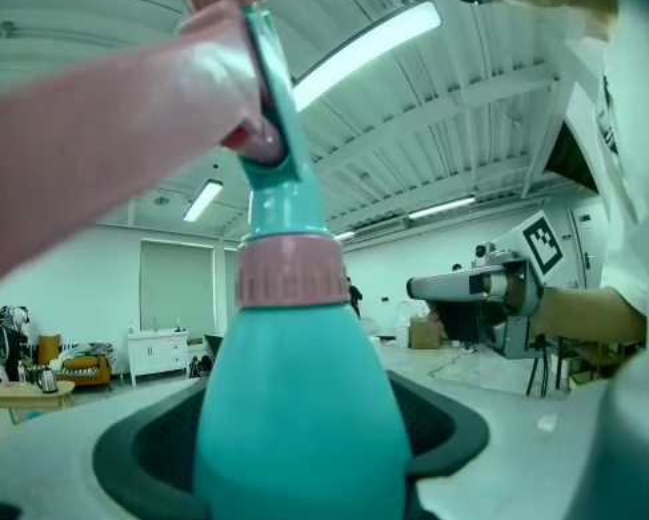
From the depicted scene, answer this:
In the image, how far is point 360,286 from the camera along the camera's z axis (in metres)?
5.596

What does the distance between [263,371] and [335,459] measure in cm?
5.6

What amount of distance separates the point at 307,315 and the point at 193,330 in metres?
4.546

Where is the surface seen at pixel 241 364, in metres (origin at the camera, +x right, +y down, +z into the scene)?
(-0.037, 0.048, 0.079)

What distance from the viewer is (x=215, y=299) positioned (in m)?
3.996

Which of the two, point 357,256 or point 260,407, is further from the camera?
point 357,256

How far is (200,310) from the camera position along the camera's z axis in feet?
12.085

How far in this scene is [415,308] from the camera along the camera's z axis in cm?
463.6

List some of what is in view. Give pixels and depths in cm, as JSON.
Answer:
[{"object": "spray bottle", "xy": [301, 448], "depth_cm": 6.8}]

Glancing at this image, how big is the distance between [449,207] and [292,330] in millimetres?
4193

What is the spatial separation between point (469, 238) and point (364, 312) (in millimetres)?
3198

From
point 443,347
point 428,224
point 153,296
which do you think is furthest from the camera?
point 428,224

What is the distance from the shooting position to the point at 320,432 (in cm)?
7.2

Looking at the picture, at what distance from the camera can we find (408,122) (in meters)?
1.844

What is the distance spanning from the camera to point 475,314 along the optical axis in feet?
0.704

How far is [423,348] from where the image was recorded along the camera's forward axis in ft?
12.311

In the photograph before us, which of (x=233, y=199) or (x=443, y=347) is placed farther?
(x=443, y=347)

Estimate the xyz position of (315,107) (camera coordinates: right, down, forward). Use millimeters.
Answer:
(-47, -1473, 1725)
